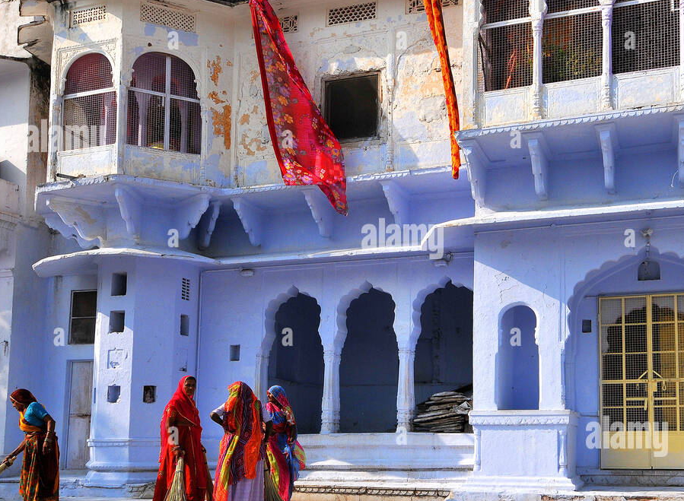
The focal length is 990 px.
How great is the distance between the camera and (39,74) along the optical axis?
1662 centimetres

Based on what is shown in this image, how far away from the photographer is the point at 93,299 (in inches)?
629

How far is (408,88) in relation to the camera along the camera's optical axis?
13776mm

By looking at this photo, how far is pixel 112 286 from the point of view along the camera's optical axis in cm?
1459

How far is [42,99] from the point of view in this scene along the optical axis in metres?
16.7

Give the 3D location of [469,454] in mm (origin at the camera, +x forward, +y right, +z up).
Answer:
(12786, 1652, -2653)

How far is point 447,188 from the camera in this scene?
13563 millimetres

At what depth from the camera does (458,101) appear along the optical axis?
13.5 meters

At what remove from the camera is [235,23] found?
49.7ft

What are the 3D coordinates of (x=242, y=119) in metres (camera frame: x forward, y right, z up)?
(14.86, -1.47, 1.94)

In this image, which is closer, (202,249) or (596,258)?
(596,258)

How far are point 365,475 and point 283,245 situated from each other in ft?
12.0

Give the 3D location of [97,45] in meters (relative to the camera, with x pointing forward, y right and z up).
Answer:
(14.71, -3.53, 2.96)

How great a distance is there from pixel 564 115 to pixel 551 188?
101 cm

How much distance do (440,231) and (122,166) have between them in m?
4.69

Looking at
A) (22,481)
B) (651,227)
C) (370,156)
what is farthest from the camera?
(370,156)

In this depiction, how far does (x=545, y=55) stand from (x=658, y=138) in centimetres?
173

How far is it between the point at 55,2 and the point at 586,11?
8.03m

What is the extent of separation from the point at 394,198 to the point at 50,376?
253 inches

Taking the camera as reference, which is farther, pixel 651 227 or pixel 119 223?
pixel 119 223

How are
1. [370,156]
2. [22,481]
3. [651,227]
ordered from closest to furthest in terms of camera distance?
[22,481] < [651,227] < [370,156]

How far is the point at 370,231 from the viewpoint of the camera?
46.3ft

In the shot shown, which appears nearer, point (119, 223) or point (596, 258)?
point (596, 258)
